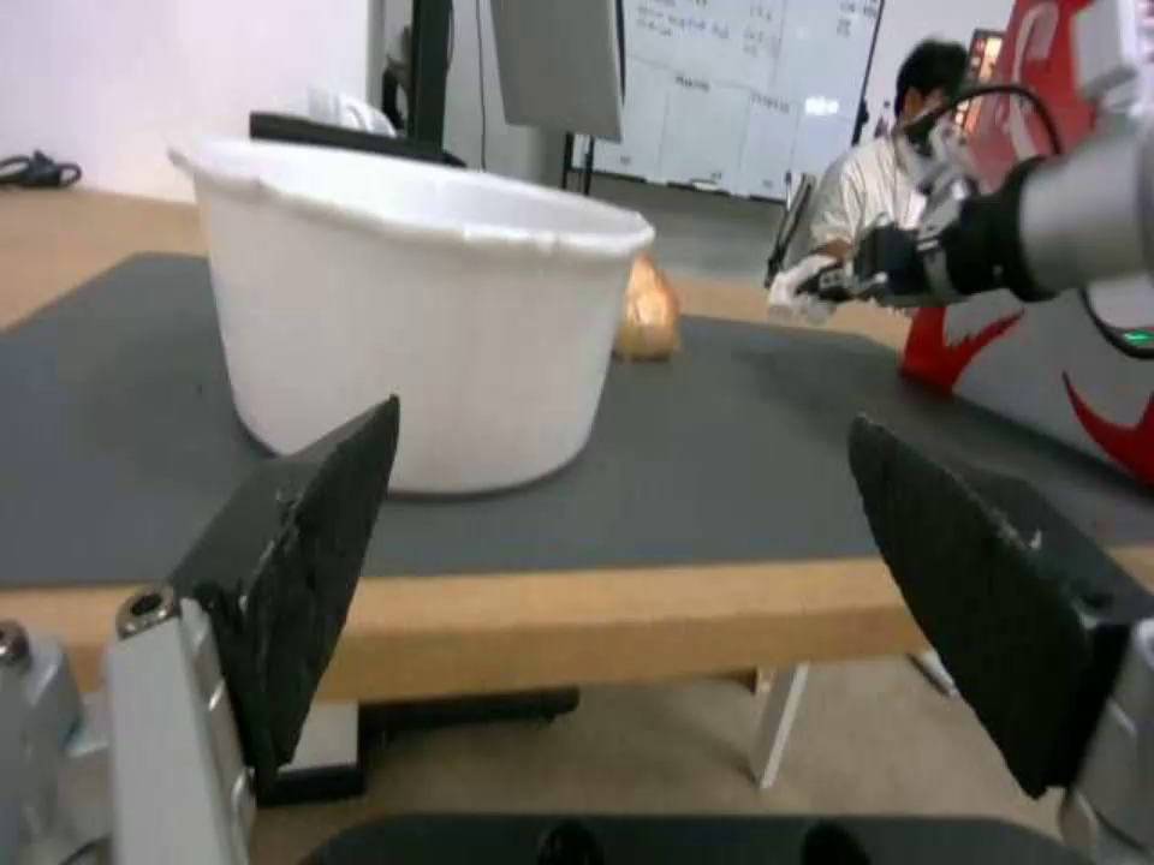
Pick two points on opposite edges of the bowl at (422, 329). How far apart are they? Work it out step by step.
True size: about 18.0 cm
Edges: (214, 292), (608, 363)
Size in pixels = sqrt((608 - 214)^2 + (363 - 292)^2) = 400 px
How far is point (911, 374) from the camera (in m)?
0.601
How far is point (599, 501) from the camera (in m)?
0.297
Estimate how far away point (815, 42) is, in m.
2.954
